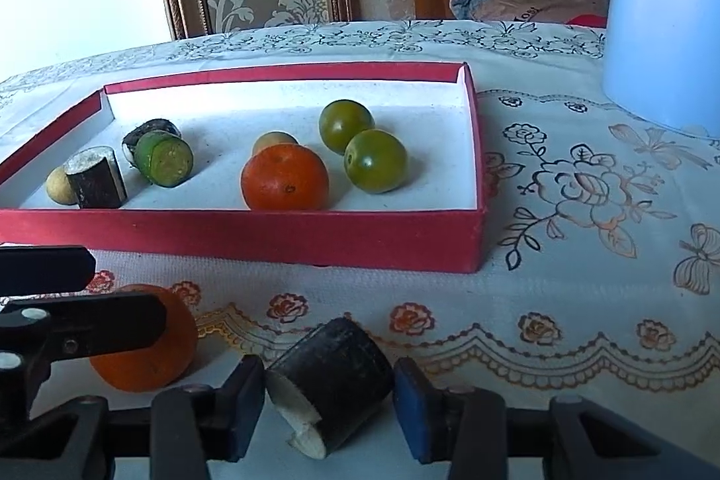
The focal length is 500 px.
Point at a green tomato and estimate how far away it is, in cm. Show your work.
Position in the image: (374, 157)
Opposite edges: (343, 160), (407, 160)
Size in the image = 407 − 343 = 64 px
Actual size ≈ 3.3 cm
Distance from the camera = focal length × actual size ÷ size in the image = 500 × 3.3 ÷ 64 = 25.8 cm
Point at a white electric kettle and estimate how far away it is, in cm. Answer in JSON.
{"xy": [691, 47], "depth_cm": 27.3}
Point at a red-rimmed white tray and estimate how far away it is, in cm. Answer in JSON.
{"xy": [429, 224], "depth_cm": 19.7}
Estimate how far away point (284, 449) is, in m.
0.157
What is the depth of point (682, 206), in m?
0.232
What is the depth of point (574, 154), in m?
0.287
